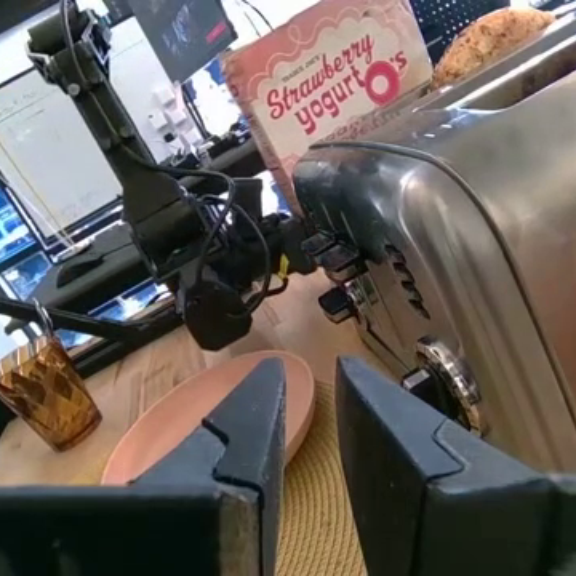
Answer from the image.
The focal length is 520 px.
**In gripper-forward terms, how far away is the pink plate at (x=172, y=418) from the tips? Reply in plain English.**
Around 30.6cm to go.

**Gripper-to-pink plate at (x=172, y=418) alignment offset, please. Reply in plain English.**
You'd go 9.3cm left and 22.0cm down.

